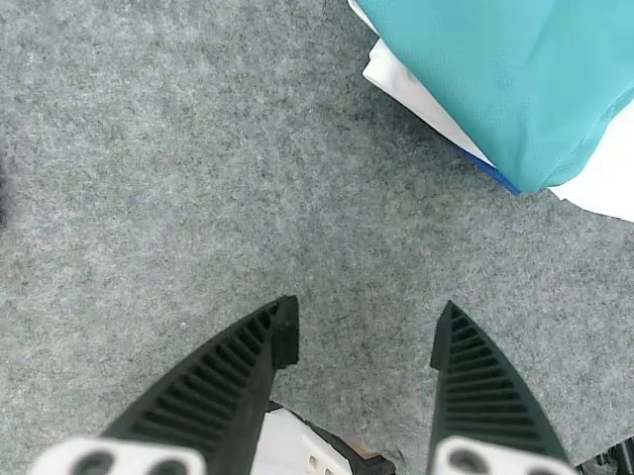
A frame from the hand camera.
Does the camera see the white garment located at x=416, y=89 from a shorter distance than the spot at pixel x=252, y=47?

yes

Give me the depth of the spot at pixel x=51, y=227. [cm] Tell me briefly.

About 22.2 cm from the camera.

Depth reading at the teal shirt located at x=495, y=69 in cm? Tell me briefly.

It's about 17.1 cm away.

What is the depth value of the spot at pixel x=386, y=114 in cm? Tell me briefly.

Approximately 23.1 cm.

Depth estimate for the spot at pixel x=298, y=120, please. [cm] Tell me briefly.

22.7 cm from the camera.

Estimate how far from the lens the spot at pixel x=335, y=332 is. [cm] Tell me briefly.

I'd say 23.6 cm.

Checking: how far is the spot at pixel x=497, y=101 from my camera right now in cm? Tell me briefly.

17.3 cm.

